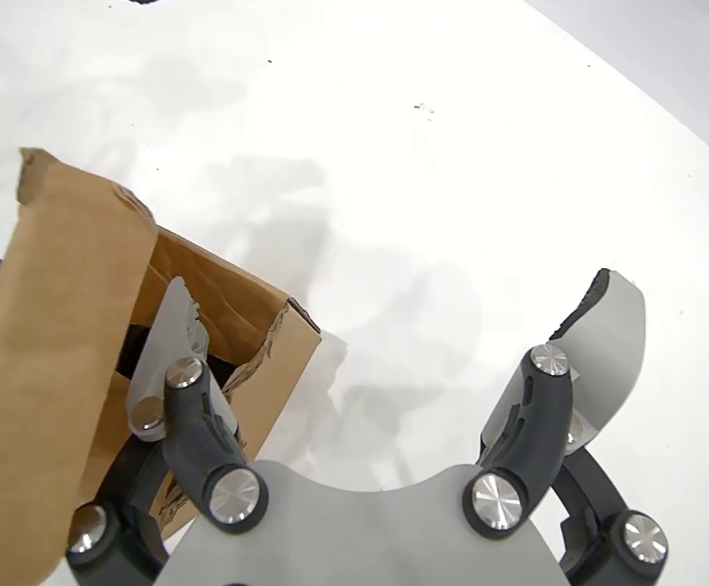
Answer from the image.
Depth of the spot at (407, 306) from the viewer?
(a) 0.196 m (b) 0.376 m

a

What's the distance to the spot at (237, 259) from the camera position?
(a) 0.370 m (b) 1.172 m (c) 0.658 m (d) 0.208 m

d

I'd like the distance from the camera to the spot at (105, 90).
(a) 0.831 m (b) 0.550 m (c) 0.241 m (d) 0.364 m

c

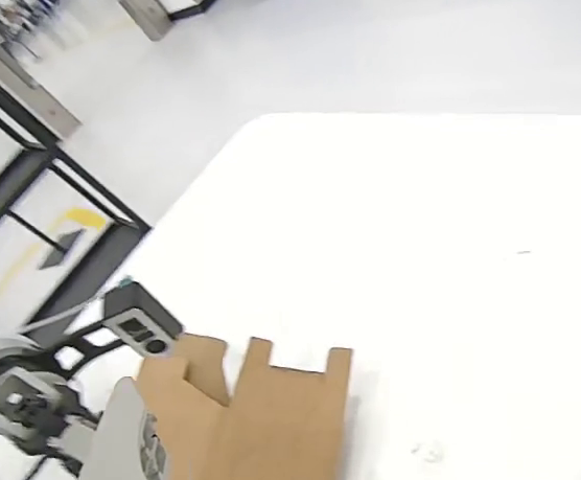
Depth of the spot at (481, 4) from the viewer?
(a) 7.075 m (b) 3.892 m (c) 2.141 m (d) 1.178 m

c

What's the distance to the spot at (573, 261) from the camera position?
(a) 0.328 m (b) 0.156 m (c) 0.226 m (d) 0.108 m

a

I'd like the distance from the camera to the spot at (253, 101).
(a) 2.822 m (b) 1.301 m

a

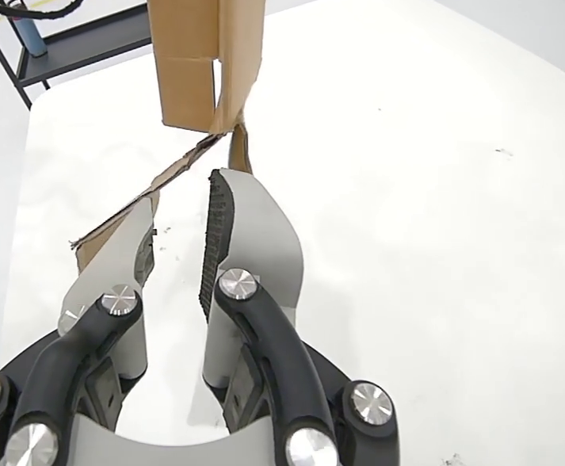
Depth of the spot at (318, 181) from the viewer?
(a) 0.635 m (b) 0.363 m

b

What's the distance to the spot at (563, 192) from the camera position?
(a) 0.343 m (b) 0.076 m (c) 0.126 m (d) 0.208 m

a

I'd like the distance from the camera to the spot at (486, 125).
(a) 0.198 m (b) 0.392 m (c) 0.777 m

b

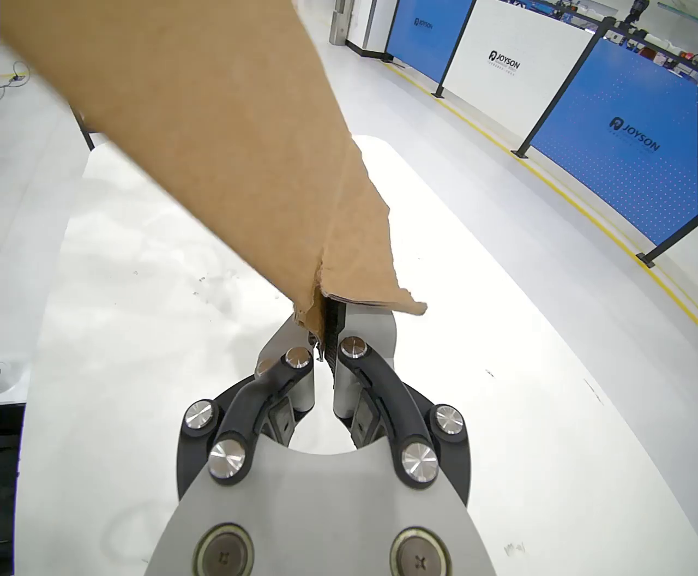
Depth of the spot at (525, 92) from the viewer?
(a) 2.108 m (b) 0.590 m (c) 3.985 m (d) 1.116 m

a

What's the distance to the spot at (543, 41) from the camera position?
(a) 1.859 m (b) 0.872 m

a

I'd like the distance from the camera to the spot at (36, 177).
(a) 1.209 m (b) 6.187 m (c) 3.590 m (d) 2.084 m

a

